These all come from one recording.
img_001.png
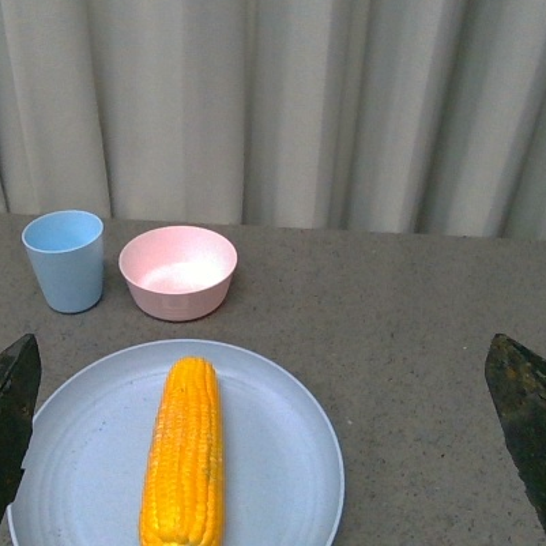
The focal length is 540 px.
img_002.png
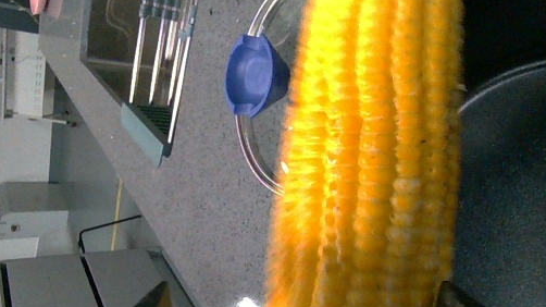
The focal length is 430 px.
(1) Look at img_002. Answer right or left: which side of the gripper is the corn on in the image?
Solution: right
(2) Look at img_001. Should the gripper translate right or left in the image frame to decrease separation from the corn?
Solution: left
